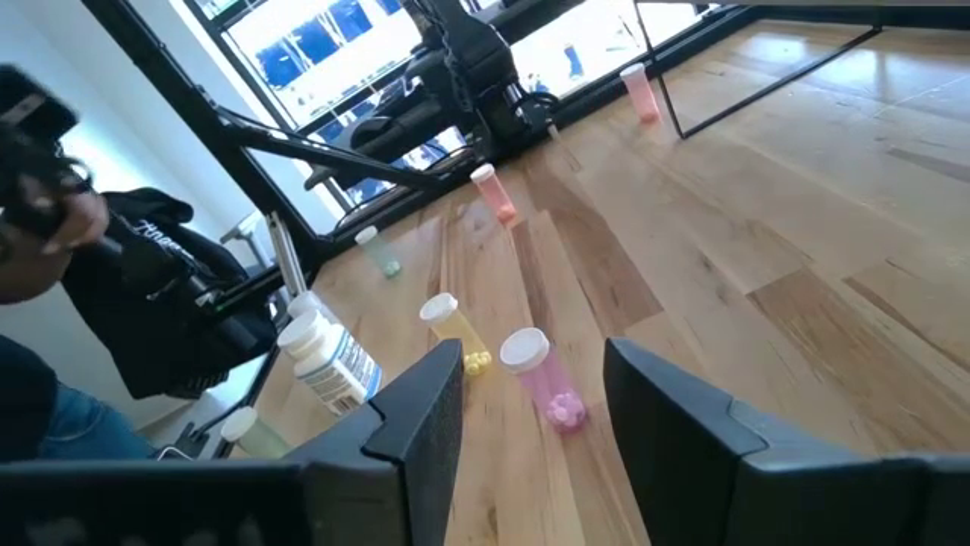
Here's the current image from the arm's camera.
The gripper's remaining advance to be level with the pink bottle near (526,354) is 12.8 cm.
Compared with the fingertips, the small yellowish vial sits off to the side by 4.6 cm left.
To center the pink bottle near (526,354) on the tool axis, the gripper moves 0.5 cm right and 7.2 cm down.
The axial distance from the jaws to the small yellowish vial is 20.7 cm.
